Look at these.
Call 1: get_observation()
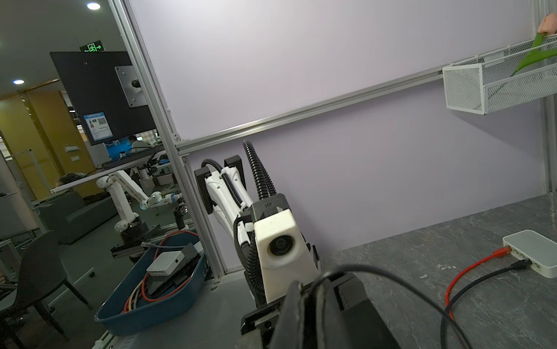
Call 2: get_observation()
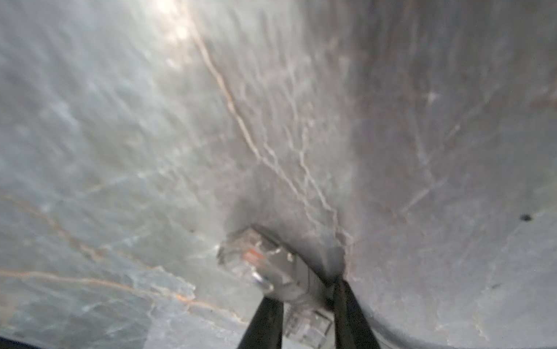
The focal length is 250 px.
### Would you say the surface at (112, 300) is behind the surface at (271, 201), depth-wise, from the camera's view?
yes

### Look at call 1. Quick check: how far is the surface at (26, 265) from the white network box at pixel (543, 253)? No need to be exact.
280 cm

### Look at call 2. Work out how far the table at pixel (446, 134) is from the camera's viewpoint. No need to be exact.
5 cm

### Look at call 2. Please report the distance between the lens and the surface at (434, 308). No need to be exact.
12 cm

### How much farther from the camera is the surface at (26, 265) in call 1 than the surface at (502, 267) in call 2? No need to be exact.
192 cm

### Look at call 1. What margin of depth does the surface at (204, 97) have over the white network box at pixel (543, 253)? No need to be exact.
25 cm

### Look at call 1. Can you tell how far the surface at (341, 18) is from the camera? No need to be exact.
58 cm

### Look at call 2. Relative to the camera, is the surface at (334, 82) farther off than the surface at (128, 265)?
no

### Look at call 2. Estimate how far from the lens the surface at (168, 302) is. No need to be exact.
11 cm

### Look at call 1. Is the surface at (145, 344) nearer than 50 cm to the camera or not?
no

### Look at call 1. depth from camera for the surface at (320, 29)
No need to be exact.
60 cm

